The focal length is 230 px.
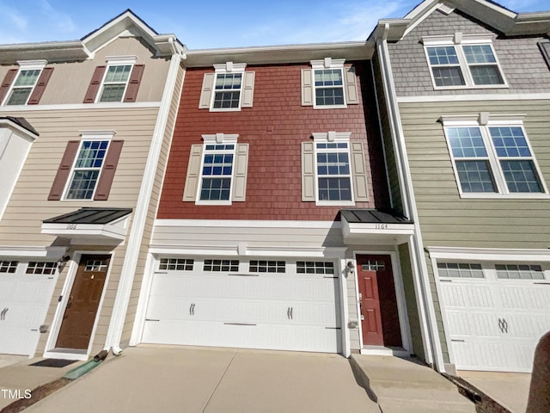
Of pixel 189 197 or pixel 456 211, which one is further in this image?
pixel 189 197

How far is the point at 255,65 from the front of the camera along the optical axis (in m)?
8.95

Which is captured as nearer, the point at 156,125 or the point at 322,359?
the point at 322,359

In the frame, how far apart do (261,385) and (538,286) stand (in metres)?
6.89

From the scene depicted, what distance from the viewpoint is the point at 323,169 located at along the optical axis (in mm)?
7305

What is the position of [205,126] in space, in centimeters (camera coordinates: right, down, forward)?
(-246, -285, 814)

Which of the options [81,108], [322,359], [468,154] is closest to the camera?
[322,359]

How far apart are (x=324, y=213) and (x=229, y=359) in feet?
14.6

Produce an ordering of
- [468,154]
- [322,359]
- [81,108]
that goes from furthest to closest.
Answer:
[81,108], [468,154], [322,359]

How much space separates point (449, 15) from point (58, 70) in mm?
14469

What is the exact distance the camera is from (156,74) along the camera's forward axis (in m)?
8.26

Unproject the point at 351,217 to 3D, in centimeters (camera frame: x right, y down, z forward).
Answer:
(204, 29, 615)

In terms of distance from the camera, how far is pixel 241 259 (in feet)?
22.2

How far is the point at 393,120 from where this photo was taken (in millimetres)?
6832

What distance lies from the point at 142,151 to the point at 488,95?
10.7 m

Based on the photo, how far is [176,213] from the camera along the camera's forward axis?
7.15 metres

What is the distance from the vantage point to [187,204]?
7211 mm

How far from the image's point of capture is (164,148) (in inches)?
301

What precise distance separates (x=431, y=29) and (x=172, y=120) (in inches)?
378

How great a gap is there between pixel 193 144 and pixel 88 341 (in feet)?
20.4

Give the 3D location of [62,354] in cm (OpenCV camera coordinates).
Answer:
(-525, 364, 566)

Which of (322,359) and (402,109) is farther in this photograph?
(402,109)

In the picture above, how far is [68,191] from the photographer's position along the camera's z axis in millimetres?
7070
